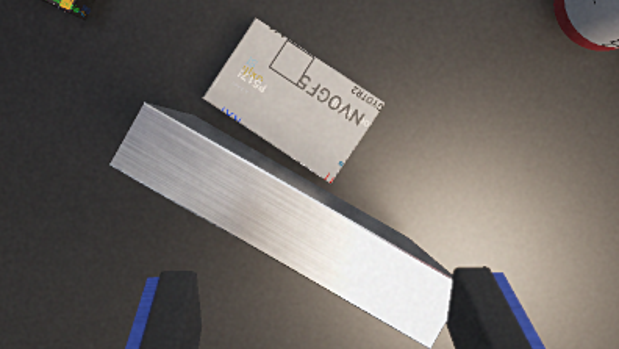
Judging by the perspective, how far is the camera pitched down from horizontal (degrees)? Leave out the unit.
86
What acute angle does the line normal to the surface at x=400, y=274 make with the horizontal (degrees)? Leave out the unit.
90
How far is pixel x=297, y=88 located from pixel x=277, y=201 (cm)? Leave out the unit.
11.4
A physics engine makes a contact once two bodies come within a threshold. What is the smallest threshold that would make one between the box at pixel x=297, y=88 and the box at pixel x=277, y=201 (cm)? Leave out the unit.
0.6
